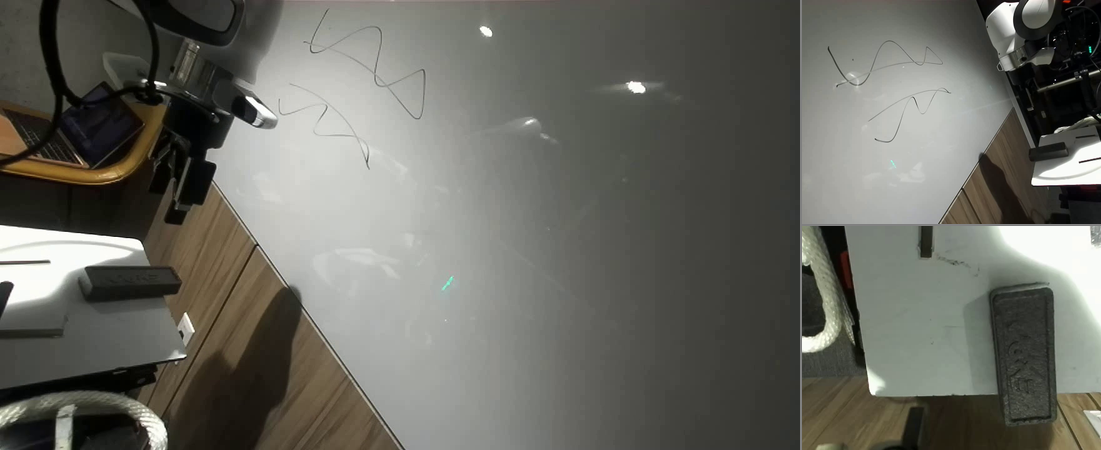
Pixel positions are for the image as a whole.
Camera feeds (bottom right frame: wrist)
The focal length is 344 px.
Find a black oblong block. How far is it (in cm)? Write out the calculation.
Pixel: (1024, 354)
Opposite edges: (1020, 285), (1030, 423)
Apparent size = sqrt((1030 - 1020)^2 + (423 - 285)^2) = 138 px
Real size: about 12.9 cm
Distance = focal length * real size / apparent size = 344 * 12.9 / 138 = 32.2 cm
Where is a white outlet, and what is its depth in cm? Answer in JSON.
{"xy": [1098, 422], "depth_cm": 85.3}
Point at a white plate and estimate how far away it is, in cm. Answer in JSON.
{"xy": [922, 330], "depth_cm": 32.6}
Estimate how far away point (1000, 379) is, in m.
0.318
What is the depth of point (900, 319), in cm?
32.5
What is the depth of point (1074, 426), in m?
0.846
